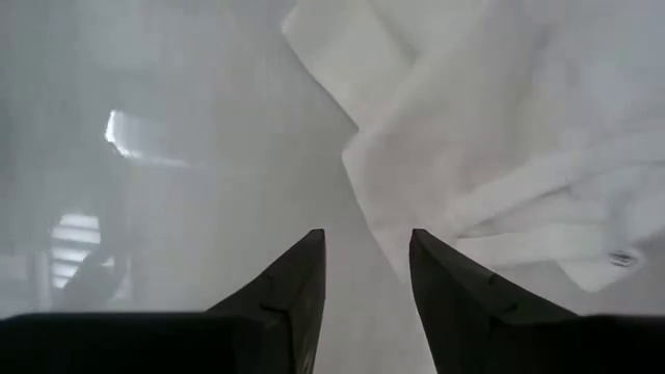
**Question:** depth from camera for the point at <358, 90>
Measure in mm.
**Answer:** 242 millimeters

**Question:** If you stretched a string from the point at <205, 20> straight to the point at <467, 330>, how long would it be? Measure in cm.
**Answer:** 27.9 centimeters

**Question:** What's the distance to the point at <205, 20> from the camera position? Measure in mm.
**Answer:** 258 millimeters

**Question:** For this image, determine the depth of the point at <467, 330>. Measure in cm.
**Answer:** 6.7 centimeters

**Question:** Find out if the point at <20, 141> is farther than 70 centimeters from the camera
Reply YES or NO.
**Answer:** NO

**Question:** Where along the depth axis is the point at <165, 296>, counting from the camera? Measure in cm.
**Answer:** 28.3 centimeters

